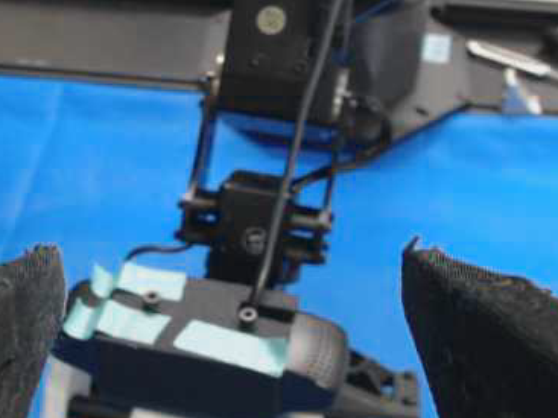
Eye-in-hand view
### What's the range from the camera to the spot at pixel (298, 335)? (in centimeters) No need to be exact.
30 centimeters.

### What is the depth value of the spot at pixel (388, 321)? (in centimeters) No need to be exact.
56 centimeters.

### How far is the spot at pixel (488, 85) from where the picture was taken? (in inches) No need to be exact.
31 inches.

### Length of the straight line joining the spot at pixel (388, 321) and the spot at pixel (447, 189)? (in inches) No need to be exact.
6 inches.

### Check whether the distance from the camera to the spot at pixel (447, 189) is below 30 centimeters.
No.

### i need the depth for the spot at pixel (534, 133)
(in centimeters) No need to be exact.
73 centimeters.

